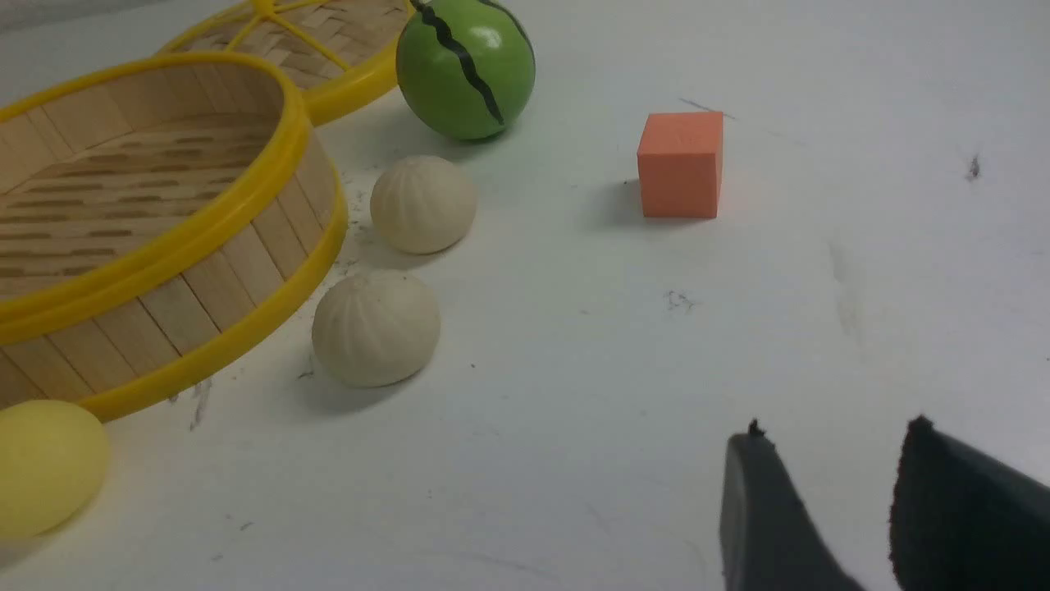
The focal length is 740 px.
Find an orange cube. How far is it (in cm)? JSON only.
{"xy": [679, 148], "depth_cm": 32.2}
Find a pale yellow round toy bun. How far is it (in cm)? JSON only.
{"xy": [52, 433], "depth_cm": 27.5}
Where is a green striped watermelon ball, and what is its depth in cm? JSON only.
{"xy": [464, 48], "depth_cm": 37.8}
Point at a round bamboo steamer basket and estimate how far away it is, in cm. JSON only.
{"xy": [173, 206], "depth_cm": 38.8}
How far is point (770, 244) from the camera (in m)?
0.32
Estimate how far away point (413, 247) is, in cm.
35.3
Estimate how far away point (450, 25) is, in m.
0.38
